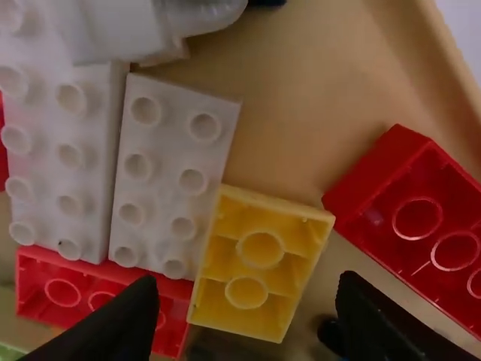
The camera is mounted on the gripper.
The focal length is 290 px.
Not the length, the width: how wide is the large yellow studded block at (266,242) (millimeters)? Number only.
33

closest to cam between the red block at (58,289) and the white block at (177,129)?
white block

